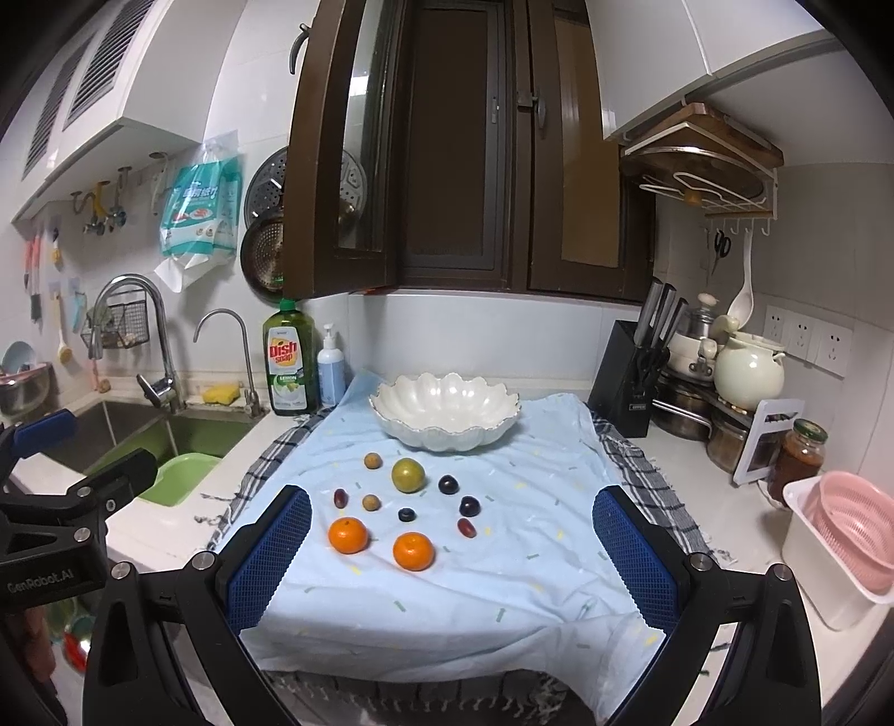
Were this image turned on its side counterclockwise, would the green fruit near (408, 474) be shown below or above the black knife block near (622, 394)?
below

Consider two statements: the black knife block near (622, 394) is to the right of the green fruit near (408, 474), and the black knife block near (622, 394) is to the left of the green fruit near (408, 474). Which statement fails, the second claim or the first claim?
the second claim

